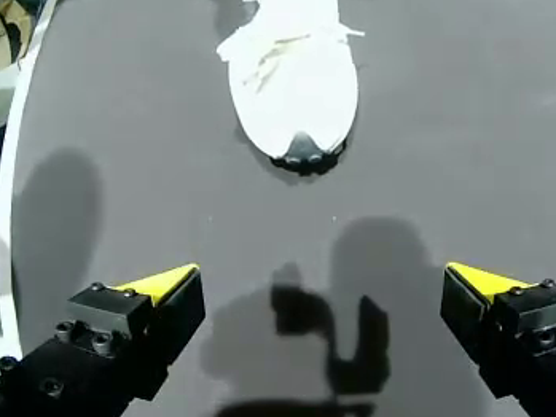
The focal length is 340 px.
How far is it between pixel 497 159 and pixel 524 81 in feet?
0.354

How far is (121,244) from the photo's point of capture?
0.913ft

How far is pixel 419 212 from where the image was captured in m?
0.252

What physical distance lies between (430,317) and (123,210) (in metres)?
0.272

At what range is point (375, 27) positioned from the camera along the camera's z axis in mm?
300

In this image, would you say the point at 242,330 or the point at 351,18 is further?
the point at 351,18

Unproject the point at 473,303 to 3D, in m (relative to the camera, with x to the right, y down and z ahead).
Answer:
(0.055, 0.030, 0.083)

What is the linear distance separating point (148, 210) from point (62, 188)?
0.115m

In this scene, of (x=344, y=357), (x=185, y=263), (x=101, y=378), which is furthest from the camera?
(x=185, y=263)

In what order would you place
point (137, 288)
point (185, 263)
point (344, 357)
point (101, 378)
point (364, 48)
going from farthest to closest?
point (364, 48) > point (185, 263) > point (344, 357) > point (137, 288) > point (101, 378)

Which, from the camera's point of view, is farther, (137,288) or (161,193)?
(161,193)

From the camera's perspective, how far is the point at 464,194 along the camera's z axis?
0.250 m

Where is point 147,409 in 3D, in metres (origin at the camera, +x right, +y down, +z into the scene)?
(-0.117, 0.179, 0.241)

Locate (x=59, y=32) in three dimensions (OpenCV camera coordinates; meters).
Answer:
(-0.332, -0.233, 0.369)

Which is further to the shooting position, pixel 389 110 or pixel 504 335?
pixel 389 110

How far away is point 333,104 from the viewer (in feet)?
0.737

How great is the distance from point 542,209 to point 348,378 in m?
0.220

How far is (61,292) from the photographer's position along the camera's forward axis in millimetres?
275

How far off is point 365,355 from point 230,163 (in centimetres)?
19.0

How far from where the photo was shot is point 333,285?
0.249m

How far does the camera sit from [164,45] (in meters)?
0.327

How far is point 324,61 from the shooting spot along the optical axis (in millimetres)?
223

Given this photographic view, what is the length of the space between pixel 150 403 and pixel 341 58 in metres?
0.323
